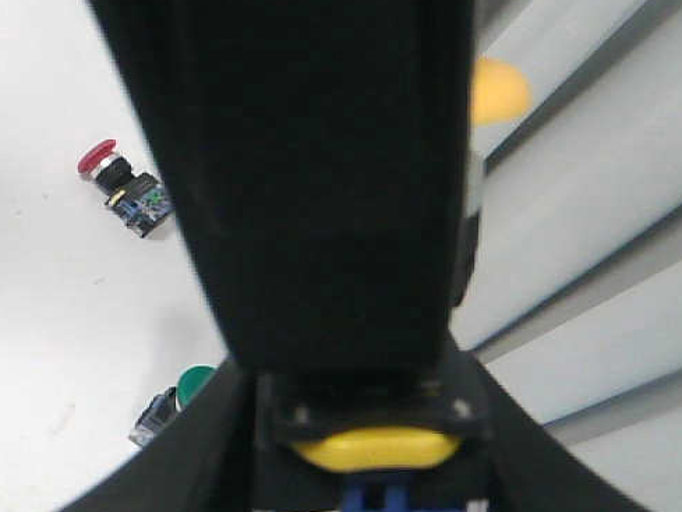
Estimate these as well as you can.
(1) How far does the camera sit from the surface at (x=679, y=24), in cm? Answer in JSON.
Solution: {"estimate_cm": 44.9}
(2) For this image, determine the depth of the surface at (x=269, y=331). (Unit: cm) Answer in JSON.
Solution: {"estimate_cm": 8.3}
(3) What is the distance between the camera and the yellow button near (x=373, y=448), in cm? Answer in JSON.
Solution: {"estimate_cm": 8.6}
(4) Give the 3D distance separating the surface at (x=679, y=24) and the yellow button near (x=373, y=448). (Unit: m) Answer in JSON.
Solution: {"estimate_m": 0.460}
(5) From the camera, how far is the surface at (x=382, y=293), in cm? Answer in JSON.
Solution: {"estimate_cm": 7.8}
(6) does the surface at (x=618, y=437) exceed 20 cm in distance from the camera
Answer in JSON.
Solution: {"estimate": true}
